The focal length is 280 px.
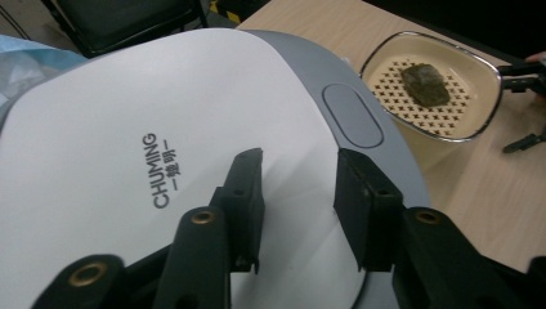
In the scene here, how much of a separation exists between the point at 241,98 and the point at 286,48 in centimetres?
4.6

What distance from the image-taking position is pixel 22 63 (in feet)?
0.52

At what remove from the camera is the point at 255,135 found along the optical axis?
13.2cm

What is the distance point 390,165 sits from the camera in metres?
0.13

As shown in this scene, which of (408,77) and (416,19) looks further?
(416,19)

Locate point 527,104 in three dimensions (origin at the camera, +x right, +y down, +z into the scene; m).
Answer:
(0.418, -0.080, 0.453)

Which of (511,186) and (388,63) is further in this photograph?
(511,186)

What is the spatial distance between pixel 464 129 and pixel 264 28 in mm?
399

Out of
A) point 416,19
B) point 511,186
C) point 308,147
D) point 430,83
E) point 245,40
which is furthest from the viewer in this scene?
point 416,19

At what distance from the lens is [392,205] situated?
0.225 feet

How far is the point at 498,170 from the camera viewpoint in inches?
15.57

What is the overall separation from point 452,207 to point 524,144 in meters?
0.14

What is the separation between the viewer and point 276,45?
0.538 ft

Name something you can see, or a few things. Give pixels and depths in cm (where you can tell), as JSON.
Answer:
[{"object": "lid", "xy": [129, 129]}, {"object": "grey oval button", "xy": [352, 115], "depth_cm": 14.0}]

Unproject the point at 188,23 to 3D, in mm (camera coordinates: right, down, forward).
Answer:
(-317, -498, 1061)

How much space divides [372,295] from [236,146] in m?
0.07

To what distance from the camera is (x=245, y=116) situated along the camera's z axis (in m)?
0.14

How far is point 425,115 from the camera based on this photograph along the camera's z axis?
319 mm
